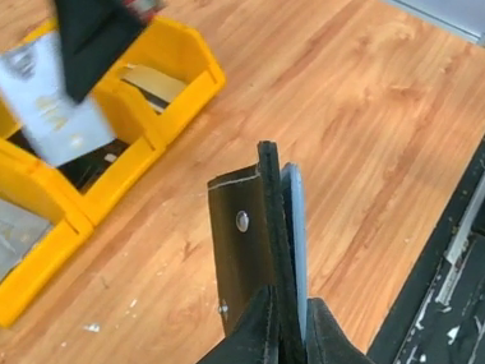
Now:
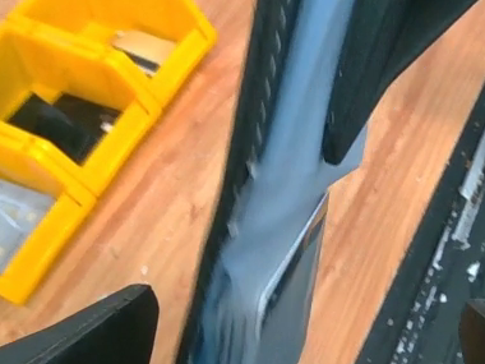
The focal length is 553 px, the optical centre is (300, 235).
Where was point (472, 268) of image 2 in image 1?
[452, 331]
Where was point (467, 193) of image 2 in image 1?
[452, 258]
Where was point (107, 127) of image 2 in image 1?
[112, 158]
